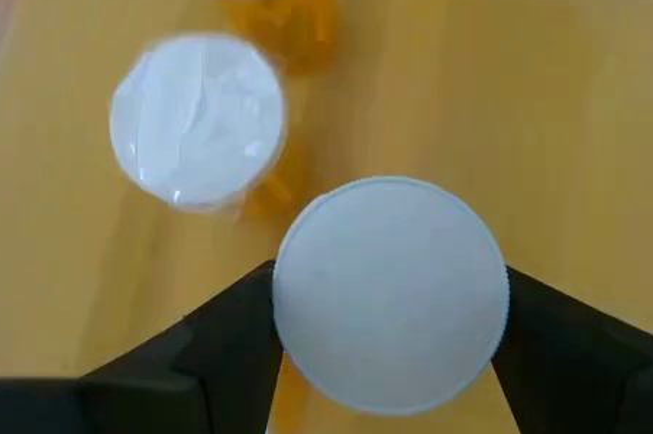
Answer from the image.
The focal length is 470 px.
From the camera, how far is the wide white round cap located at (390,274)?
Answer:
89 mm
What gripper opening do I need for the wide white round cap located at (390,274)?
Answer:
45 mm
